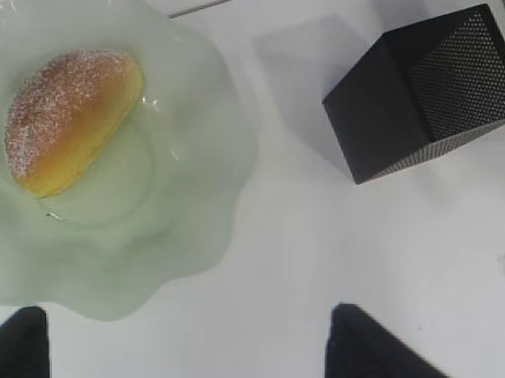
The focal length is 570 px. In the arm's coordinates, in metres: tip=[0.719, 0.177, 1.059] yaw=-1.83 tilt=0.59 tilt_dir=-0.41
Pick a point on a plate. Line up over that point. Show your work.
Plate: pixel (146, 217)
Spot straight below the gripper: (141, 326)
Error right in the picture ~ 0.001 m
Error up in the picture ~ 0.077 m
Picture right, in the arm's axes = (cos(yaw), sin(yaw)) = (cos(-1.83), sin(-1.83)) = (-0.256, -0.967)
Picture up, in the arm's axes = (-sin(yaw), cos(yaw)) = (0.967, -0.256)
Move = error right * picture right + error up * picture up = 0.001 * (-0.256, -0.967) + 0.077 * (0.967, -0.256) = (0.074, -0.021) m
Target = tip + move = (0.719, 0.177) + (0.074, -0.021) = (0.793, 0.156) m
Length of the move = sqrt(0.074**2 + (-0.021)**2) = 0.077 m
Lined up to begin with (within 0.02 m)? 0.077 >= 0.02, so no
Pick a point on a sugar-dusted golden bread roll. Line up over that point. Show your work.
Sugar-dusted golden bread roll: pixel (74, 104)
Spot straight below the gripper: (141, 326)
Error right in the picture ~ -0.047 m
Error up in the picture ~ 0.137 m
Picture right, in the arm's axes = (cos(yaw), sin(yaw)) = (cos(-1.83), sin(-1.83)) = (-0.256, -0.967)
Picture up, in the arm's axes = (-sin(yaw), cos(yaw)) = (0.967, -0.256)
Move = error right * picture right + error up * picture up = -0.047 * (-0.256, -0.967) + 0.137 * (0.967, -0.256) = (0.145, 0.010) m
Target = tip + move = (0.719, 0.177) + (0.145, 0.010) = (0.864, 0.187) m
Length of the move = sqrt(0.145**2 + 0.010**2) = 0.145 m
Lined up to begin with (within 0.02 m)? 0.145 >= 0.02, so no
